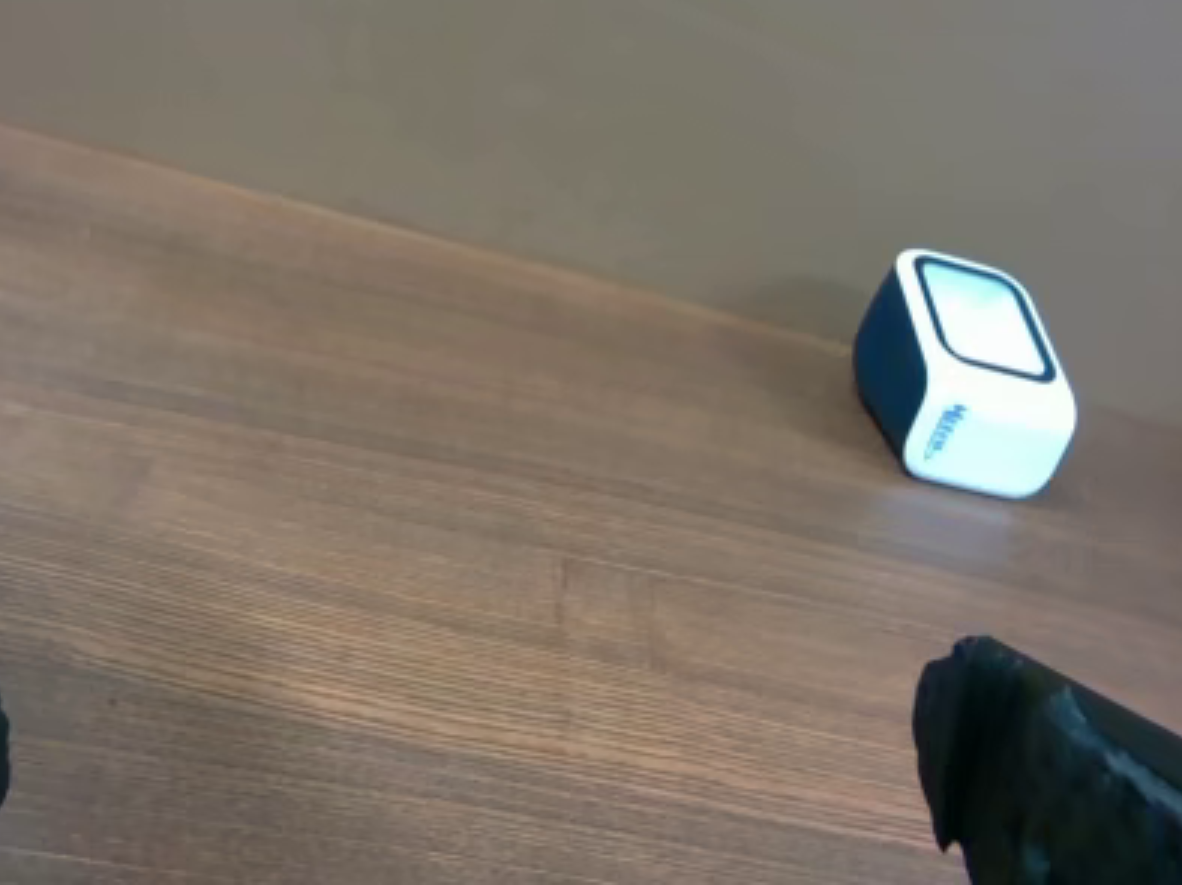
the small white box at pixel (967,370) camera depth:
505mm
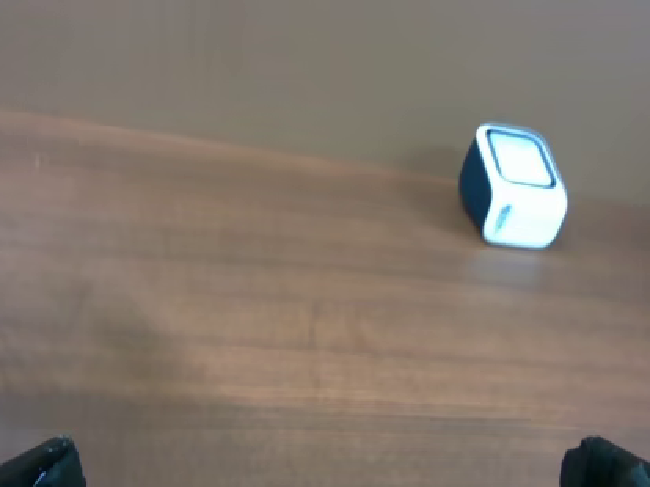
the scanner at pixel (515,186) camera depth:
524mm
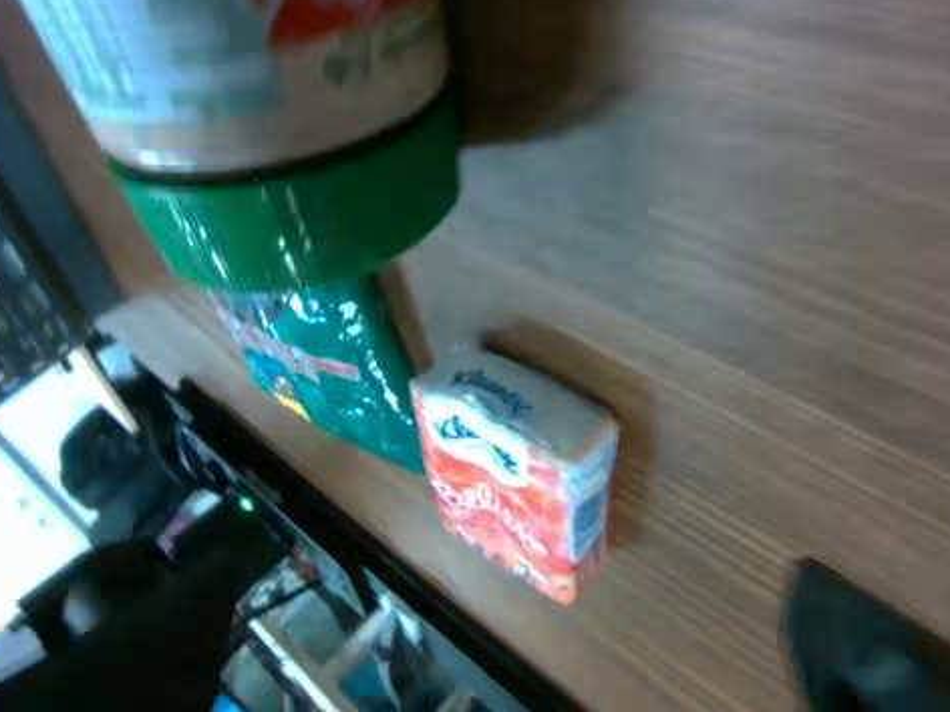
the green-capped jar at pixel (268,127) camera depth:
101mm
